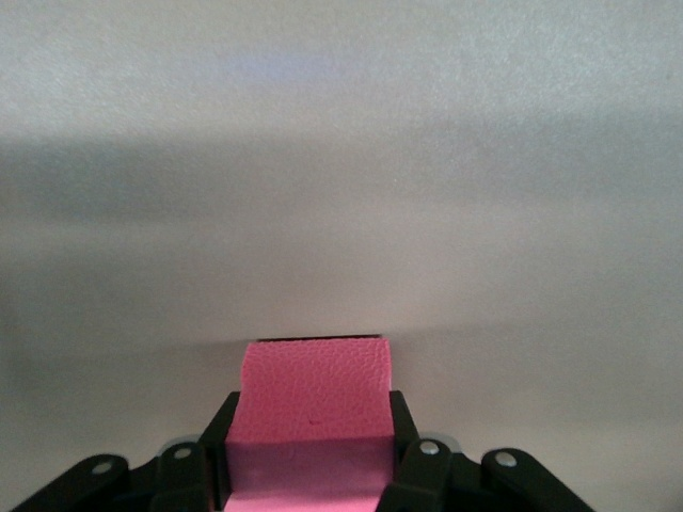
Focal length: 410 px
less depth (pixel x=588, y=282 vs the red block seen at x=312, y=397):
The red block seen at x=312, y=397
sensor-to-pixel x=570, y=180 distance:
16.1 cm
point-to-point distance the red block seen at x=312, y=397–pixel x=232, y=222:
7.4 cm
